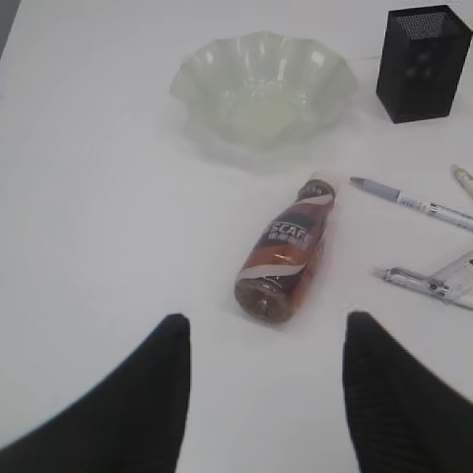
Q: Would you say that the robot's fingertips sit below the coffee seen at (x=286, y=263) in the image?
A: yes
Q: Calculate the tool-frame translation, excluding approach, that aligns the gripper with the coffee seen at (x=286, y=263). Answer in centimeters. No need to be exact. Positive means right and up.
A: (2, -10)
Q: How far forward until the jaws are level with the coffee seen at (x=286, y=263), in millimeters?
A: 255
